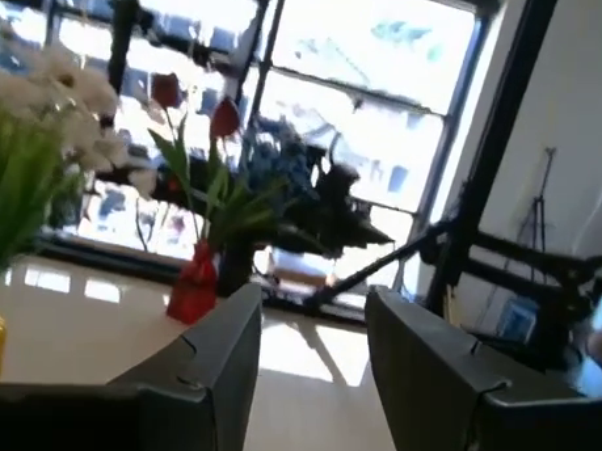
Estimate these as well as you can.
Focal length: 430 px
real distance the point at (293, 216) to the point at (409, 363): 0.56 metres.
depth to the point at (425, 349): 0.07 metres.
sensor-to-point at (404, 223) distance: 3.45 metres.
